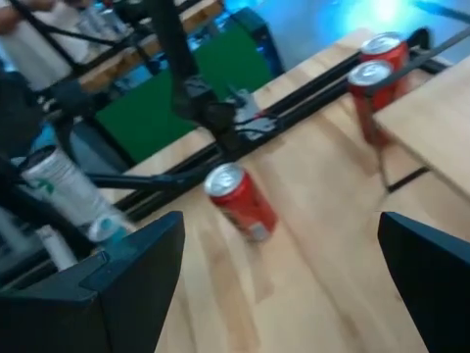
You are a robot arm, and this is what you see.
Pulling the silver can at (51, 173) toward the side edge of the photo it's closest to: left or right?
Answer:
left
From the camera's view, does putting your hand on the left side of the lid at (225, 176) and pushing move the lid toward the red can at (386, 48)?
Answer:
yes
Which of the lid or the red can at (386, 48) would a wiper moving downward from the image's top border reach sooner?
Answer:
the red can
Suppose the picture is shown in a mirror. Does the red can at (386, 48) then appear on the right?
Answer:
no
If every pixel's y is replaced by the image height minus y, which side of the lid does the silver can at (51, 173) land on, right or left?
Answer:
left
